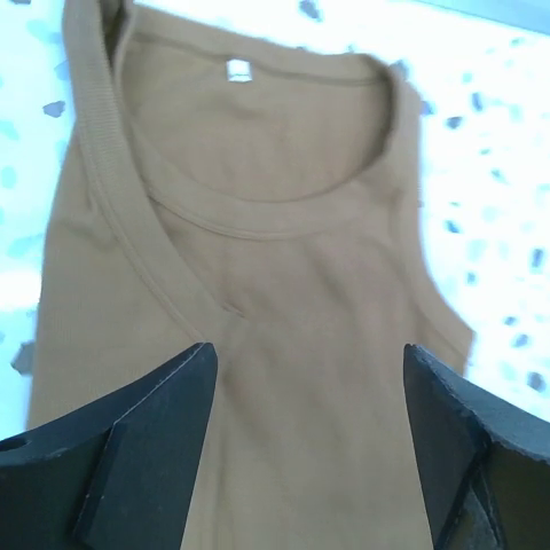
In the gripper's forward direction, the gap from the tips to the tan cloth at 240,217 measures 5.2in.
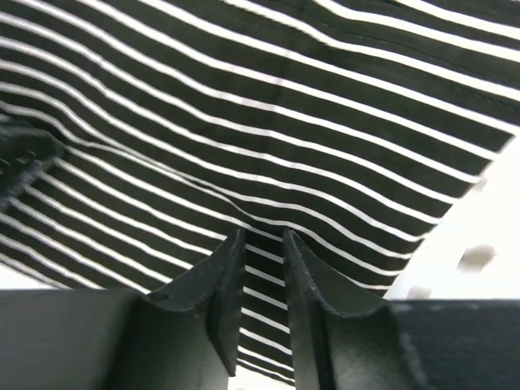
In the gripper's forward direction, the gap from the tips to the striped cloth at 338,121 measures 0.8in.
